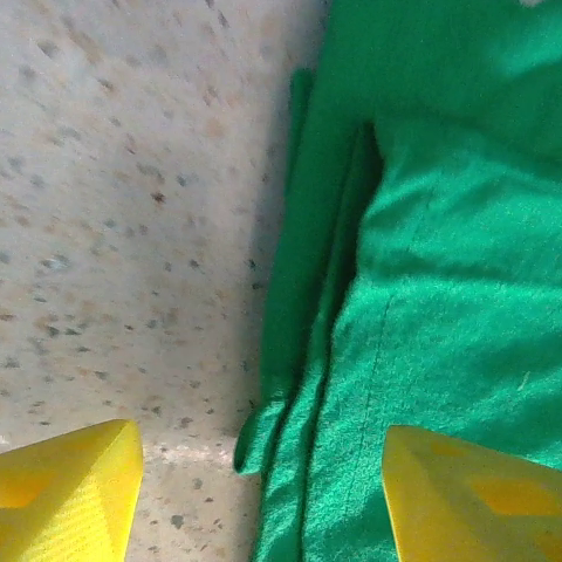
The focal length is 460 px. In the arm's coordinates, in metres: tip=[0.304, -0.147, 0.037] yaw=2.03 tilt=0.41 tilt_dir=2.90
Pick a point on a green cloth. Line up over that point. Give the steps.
Green cloth: pixel (449, 293)
Where the gripper would land: (233, 394)
Offset right in the picture ≈ 0.059 m
Offset up in the picture ≈ 0.025 m
Picture right, in the arm's axes = (cos(yaw), sin(yaw)) = (cos(2.03), sin(2.03)) = (-0.443, 0.896)
Picture up, in the arm's axes = (-sin(yaw), cos(yaw)) = (-0.896, -0.443)
Move = offset right · picture right + offset up · picture up = 0.059 · (-0.443, 0.896) + 0.025 · (-0.896, -0.443) = (-0.049, 0.042) m
Target = tip + move = (0.304, -0.147) + (-0.049, 0.042) = (0.255, -0.105) m
Distance to move = √((-0.049)² + 0.042²) = 0.065 m
Lined up to begin with (within 0.02 m)? 0.065 ≥ 0.02, so no
